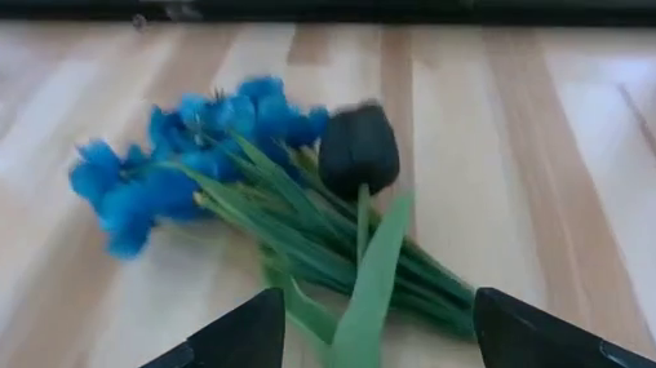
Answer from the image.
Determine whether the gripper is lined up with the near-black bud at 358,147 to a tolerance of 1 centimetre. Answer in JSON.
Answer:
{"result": false}
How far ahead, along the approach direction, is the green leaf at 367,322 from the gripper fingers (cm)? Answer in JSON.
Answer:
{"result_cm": 3.2}
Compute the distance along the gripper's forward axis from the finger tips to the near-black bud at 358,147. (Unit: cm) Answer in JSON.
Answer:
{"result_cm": 8.3}
